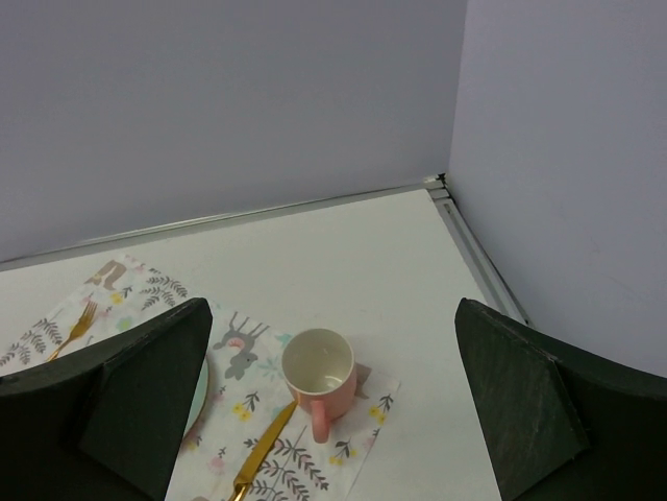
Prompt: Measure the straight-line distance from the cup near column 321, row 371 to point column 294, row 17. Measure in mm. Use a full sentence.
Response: Measured point to point, the cup near column 321, row 371 and point column 294, row 17 are 477 mm apart.

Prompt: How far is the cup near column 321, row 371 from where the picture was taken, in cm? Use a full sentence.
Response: In this image, the depth of the cup near column 321, row 371 is roughly 52.4 cm.

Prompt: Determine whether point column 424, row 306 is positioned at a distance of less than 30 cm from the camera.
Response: no

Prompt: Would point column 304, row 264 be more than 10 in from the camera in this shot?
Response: yes

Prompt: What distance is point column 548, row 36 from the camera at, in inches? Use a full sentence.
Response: Along the camera's viewing axis, point column 548, row 36 is 17.3 in out.

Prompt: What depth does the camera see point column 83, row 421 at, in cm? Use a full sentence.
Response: Point column 83, row 421 has a depth from the camera of 7.6 cm.

